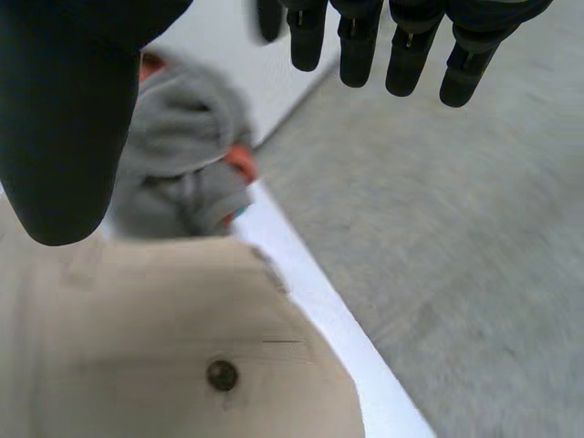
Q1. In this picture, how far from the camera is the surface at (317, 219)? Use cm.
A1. 79.7

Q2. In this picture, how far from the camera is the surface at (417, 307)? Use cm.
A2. 61.7

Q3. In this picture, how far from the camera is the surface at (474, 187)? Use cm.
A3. 62.1

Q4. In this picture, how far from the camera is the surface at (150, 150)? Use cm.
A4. 42.7

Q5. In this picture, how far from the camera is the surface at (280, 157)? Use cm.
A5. 92.3

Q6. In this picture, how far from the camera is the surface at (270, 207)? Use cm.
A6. 81.7

